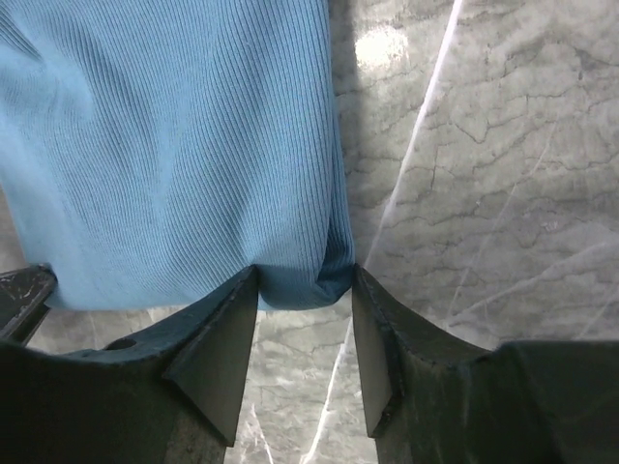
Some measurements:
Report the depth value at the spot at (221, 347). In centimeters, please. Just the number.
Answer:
9.5
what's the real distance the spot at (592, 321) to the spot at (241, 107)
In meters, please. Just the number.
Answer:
0.134
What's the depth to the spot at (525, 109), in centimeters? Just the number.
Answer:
11.0
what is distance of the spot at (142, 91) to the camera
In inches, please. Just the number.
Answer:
5.4
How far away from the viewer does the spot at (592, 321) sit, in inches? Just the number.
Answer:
4.8
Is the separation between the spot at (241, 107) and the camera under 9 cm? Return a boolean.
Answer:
False
